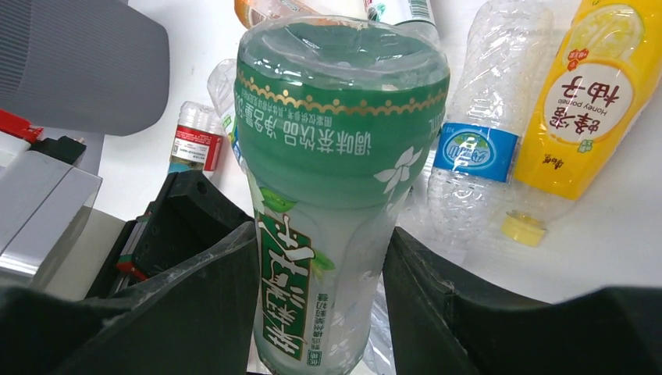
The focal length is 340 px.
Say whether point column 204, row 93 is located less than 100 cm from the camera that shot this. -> Yes.
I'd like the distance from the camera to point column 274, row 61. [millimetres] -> Roughly 81 mm.
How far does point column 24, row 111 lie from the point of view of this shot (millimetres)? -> That's 470 mm.
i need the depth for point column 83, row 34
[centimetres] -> It's about 47.2 cm away.
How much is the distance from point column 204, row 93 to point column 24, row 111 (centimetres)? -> About 24.4 cm, straight-line.
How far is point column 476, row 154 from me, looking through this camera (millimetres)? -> That's 263 mm.
